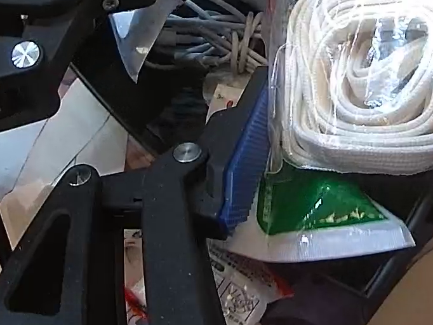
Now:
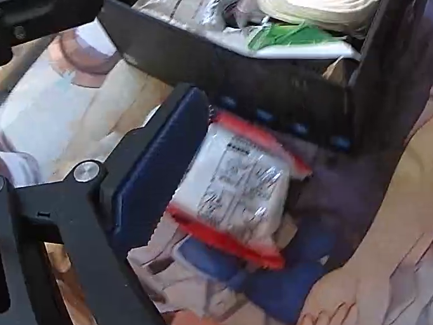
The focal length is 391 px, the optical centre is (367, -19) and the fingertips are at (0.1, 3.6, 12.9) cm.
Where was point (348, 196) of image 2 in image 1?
[333, 312]
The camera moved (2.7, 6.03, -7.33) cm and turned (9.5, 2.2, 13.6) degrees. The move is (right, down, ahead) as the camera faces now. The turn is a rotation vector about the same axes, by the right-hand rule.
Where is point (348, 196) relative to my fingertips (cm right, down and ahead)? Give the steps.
In image 1: (333, 312)
Lens distortion: too large to triangulate
Depth by eye ≈ 17.5 cm
Right of the camera ≈ -1.0 cm
Down from the camera ≈ 10.8 cm
Offset = (right, down, depth) - fingertips = (-1.0, 10.8, 17.5) - (0.1, 3.6, 12.9) = (-1.1, 7.2, 4.6) cm
Would closing now pinch that exact spot? no
